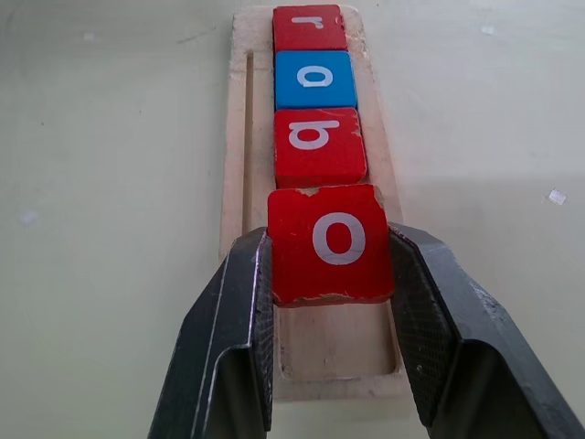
The spot at pixel x=363, y=157 has a depth from the camera of 12.5 cm.
Measured from the camera, the spot at pixel x=420, y=236 is 8.5 cm away.
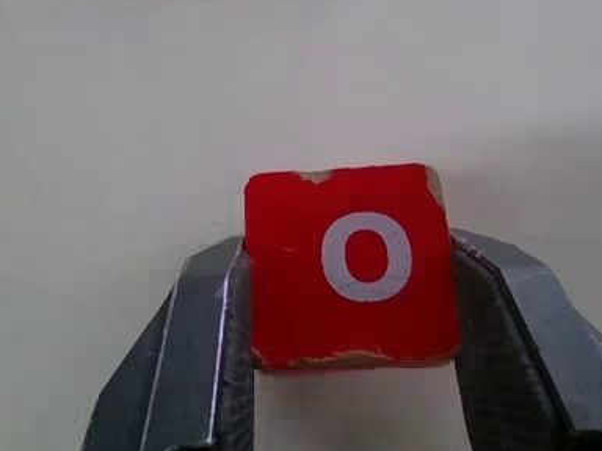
The spot at pixel x=101, y=409 has a depth from the camera of 6.3 cm.
Measured from the camera, the spot at pixel x=264, y=223 is 9.8 cm away.
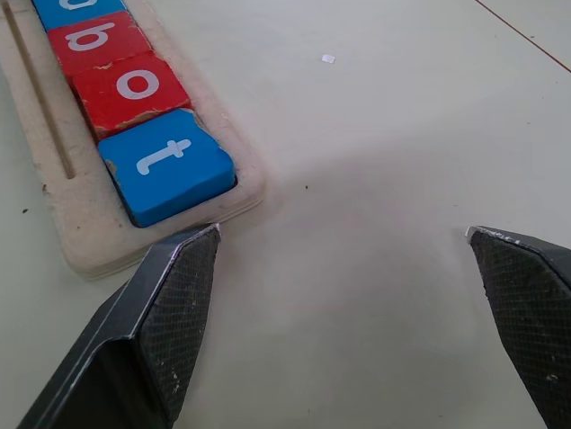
The spot at pixel x=156, y=212 has a depth from the camera of 9.6 cm.
Measured from the camera, the spot at pixel x=170, y=192 is 9.7 cm away.
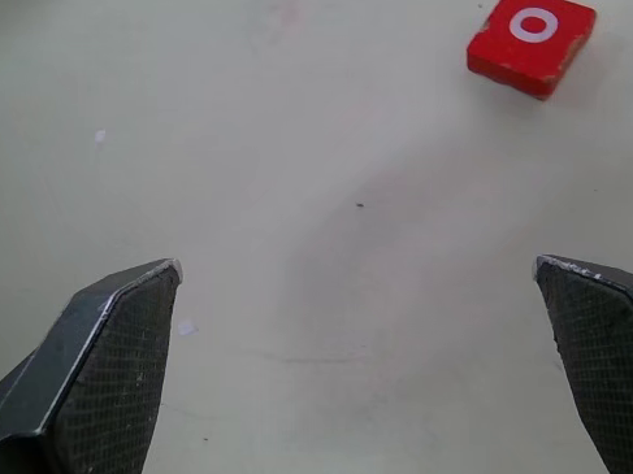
The spot at pixel x=464, y=57 has a depth from the camera of 17.6 cm.
Measured from the camera, the spot at pixel x=450, y=52 is 17.8 cm away.
